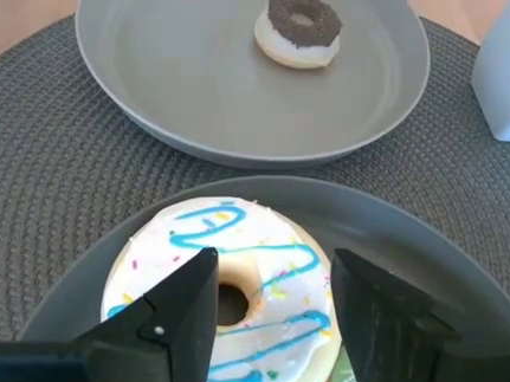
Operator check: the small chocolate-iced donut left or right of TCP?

right

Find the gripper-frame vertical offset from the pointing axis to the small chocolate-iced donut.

3 inches up

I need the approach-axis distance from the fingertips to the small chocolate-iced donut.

6 inches

